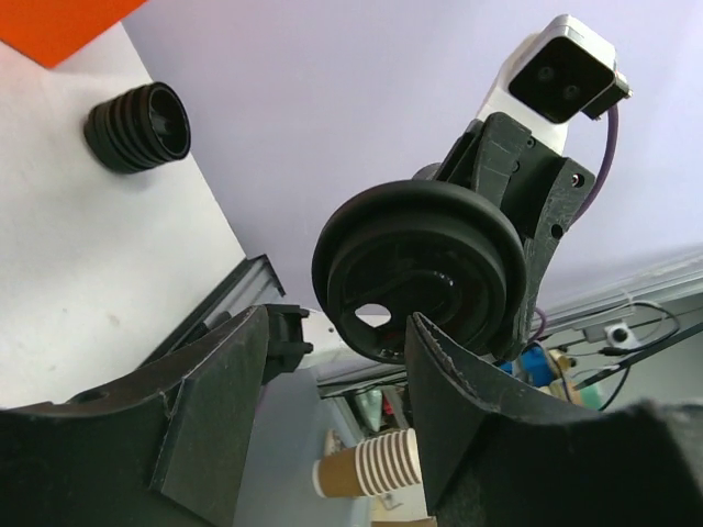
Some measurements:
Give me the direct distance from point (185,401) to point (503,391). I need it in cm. 6 cm
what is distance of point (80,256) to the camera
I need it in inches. 18 in
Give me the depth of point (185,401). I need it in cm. 8 cm
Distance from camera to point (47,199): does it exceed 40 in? no
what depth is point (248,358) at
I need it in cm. 13 cm
